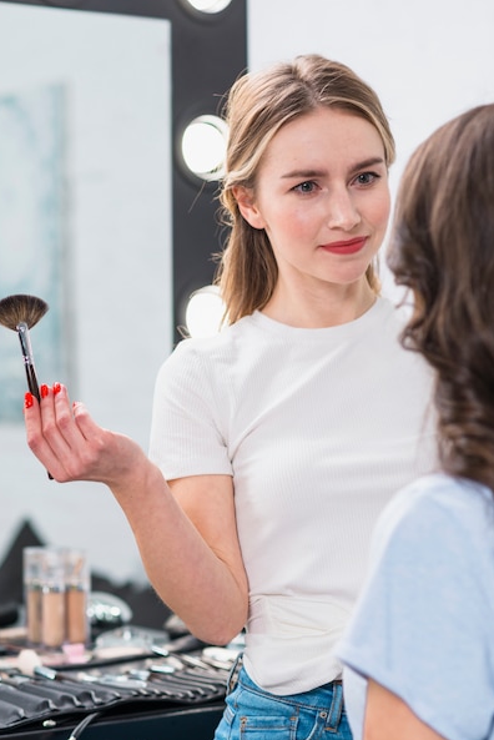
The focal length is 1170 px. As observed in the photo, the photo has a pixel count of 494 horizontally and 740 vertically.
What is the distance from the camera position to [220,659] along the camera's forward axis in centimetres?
185

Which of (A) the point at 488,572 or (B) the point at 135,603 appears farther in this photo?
(B) the point at 135,603

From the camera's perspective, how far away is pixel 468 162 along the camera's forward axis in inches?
28.5

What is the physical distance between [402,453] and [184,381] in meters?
0.26

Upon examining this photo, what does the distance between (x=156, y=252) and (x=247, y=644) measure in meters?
1.09

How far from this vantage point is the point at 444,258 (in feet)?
2.41

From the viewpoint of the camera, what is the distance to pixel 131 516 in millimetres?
1227

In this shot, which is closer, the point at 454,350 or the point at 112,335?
the point at 454,350

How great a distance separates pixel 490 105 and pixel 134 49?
1.58 m

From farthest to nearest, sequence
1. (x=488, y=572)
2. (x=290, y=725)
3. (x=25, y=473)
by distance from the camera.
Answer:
1. (x=25, y=473)
2. (x=290, y=725)
3. (x=488, y=572)

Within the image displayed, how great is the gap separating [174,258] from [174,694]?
93cm

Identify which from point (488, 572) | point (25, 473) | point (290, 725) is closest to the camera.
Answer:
point (488, 572)

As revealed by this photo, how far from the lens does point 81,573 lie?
2034 mm

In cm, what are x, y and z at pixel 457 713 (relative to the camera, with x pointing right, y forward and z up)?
(12, 69, -20)

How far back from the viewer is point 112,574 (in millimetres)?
2287

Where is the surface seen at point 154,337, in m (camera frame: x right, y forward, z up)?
(-0.18, 2.26, 0.06)

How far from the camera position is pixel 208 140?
2267mm

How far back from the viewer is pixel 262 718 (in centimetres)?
125

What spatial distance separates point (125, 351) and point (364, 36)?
3.58 ft

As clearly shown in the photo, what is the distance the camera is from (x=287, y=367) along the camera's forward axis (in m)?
1.36

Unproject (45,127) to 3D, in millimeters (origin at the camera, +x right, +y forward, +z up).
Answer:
(-378, 2202, 454)

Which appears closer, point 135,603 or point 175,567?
point 175,567

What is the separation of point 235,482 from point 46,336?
985mm
